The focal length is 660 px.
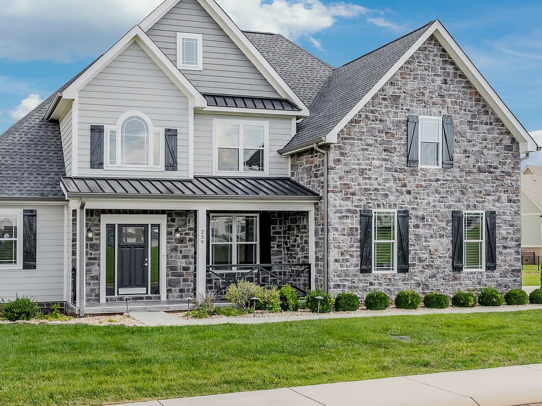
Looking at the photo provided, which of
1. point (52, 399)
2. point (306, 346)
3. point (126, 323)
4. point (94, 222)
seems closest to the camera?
point (52, 399)

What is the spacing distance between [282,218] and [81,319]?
21.7ft

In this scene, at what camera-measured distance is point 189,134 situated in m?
17.8

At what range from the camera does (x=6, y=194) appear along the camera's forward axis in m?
16.7

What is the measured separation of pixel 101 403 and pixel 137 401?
0.42 m

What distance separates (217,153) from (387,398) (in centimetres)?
1148

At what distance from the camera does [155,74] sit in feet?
57.1

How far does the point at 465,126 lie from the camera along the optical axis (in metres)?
19.1

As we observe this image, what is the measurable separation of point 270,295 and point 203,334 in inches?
166

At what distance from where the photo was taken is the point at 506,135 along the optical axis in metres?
19.6

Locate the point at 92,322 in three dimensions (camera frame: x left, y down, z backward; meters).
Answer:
(3.95, 2.65, -14.47)

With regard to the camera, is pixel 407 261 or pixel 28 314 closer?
pixel 28 314

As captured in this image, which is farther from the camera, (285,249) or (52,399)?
(285,249)

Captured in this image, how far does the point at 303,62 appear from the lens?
22.9 m

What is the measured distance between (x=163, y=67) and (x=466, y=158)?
8.84m

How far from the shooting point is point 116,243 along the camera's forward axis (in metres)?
17.0

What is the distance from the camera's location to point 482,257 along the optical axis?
19.1 meters

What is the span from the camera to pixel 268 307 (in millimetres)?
16179

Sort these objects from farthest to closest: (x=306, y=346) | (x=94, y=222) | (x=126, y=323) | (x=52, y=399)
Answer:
(x=94, y=222) > (x=126, y=323) > (x=306, y=346) > (x=52, y=399)

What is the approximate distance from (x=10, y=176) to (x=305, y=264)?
26.8 ft

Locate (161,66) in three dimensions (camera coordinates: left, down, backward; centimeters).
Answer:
(289, -361, -1735)

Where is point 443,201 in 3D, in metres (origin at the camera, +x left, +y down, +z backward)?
(-4.77, -0.05, -18.68)
